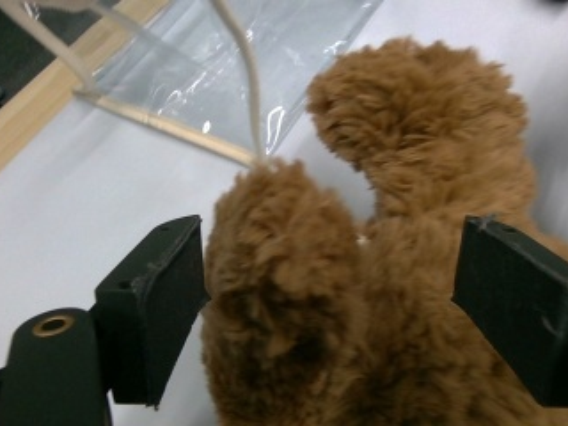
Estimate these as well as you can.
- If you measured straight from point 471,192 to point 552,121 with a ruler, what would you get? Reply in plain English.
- Between point 471,192 and point 552,121, the distance is 6.2 inches.
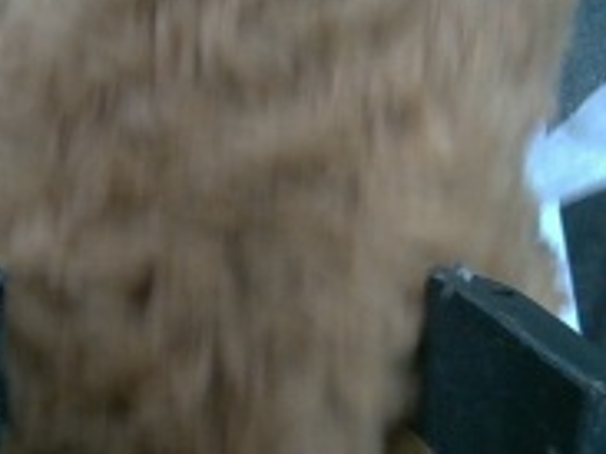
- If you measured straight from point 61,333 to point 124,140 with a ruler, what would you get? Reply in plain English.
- Between point 61,333 and point 124,140, the distance is 1.0 inches.
